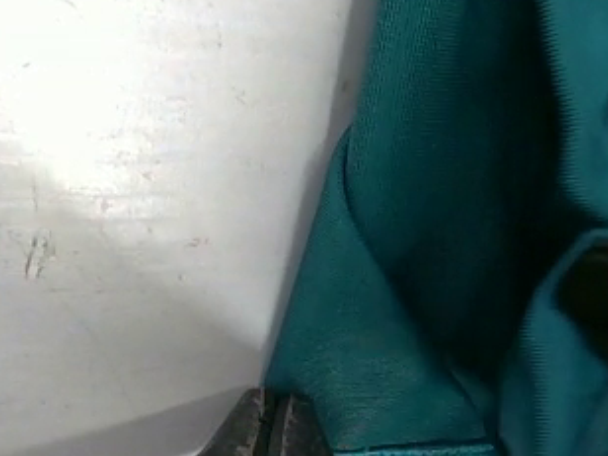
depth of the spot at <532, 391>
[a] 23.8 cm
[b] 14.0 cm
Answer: [b] 14.0 cm
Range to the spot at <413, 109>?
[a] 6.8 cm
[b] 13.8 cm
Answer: [b] 13.8 cm
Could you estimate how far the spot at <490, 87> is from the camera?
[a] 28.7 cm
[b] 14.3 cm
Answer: [b] 14.3 cm
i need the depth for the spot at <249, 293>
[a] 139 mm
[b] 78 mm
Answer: [a] 139 mm
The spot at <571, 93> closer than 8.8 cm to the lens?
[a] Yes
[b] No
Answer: [b] No
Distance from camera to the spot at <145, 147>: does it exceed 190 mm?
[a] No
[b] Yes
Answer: [a] No
